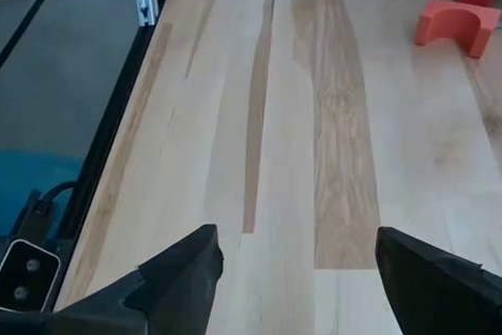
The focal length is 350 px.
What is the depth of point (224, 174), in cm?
28.5
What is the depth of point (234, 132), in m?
0.31
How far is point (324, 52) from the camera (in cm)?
34.3
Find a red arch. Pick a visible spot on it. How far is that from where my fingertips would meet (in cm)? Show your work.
Where the fingertips would meet: pixel (302, 239), depth ≈ 10.9 cm
Red arch: pixel (457, 24), depth ≈ 31.4 cm
Forward = object depth − fingertip depth = 31.4 − 10.9 = 20.5 cm
Right of the fingertips ≈ 16.1 cm
Down from the fingertips ≈ -16.0 cm
Straight-line distance = √(forward² + right² + down²) = √(20.5² + 16.1² + (-16.0)²) = 30.6 cm
